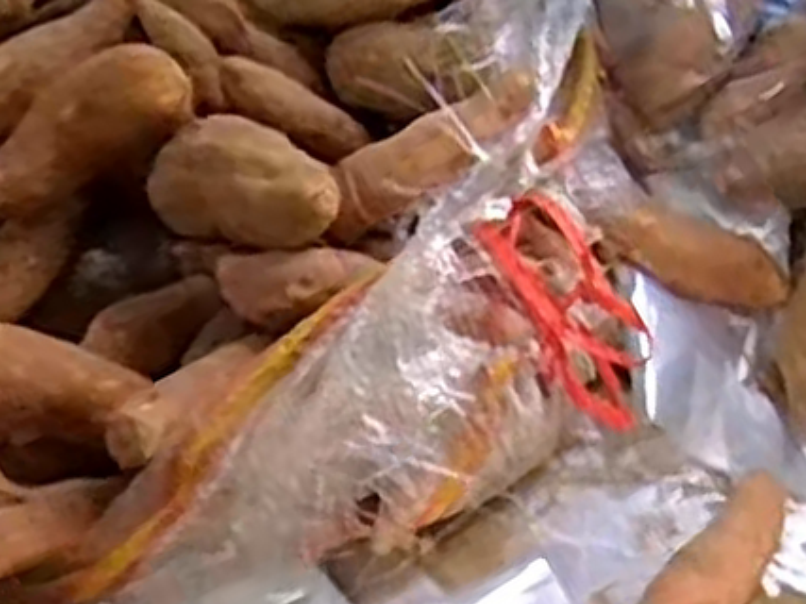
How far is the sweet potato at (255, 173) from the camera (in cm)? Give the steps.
Endpoints: (152, 166), (341, 198)
Real size ≈ 9.4 cm
Size in the image = √((341 - 152)² + (198 - 166)²) = 192 px
Focal length ≈ 1270 px
Depth = focal length · real size / size in the image = 1270 · 9.4 / 192 = 62.2 cm
